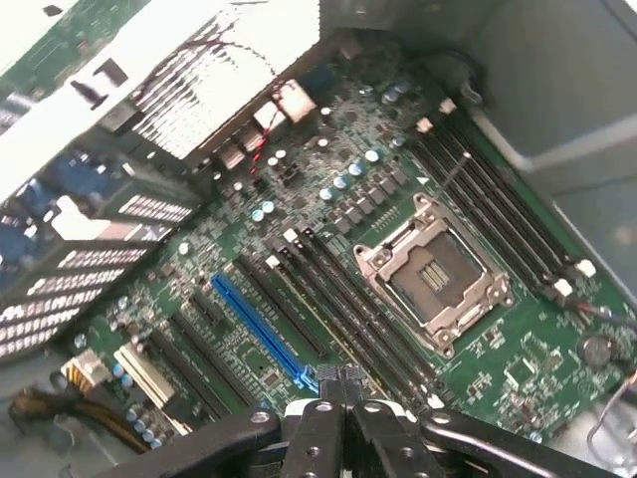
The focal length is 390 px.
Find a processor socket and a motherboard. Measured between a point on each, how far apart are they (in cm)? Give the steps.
Processor socket: at (430, 269), depth ≈ 27.6 cm
Motherboard: at (379, 243), depth ≈ 27.6 cm
Gap in the image plane ≈ 4.0 cm
Depth gap = 27.6 - 27.6 = 0.0 cm
Straight-line distance = √(gap in the image plane² + depth gap²) = √(4.0² + 0.0²) = 4.0 cm
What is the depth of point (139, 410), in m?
0.276
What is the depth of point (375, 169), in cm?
27.7
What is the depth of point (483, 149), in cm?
27.6
